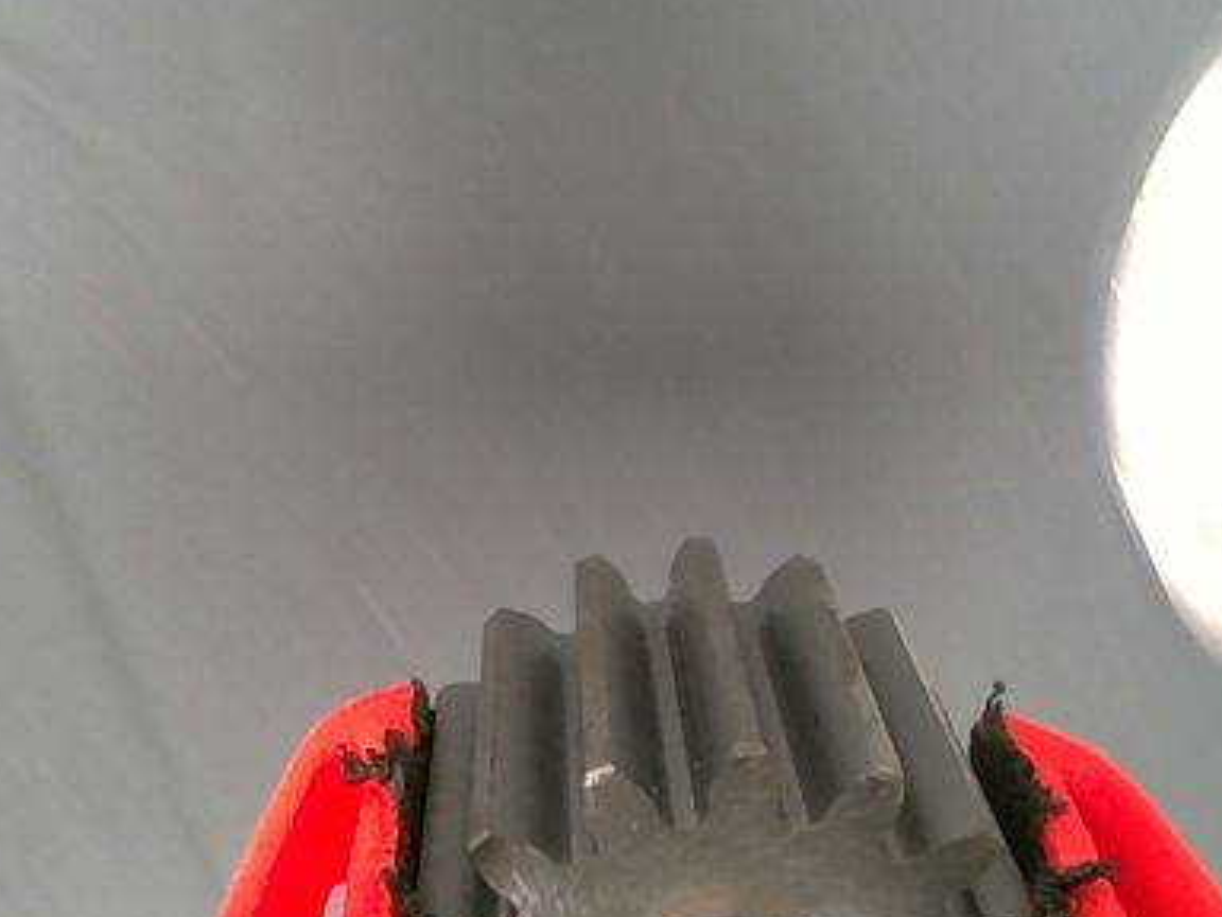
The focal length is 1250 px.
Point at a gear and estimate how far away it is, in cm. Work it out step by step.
Pixel: (720, 874)
Edges: (421, 856), (1022, 879)
Apparent size = √((1022 - 421)² + (879 - 856)²) = 601 px
True size ≈ 3.8 cm
Depth = focal length × true size / apparent size = 1250 × 3.8 / 601 = 7.9 cm
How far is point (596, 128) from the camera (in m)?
0.18
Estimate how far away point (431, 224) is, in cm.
18.6
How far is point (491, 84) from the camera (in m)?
0.18
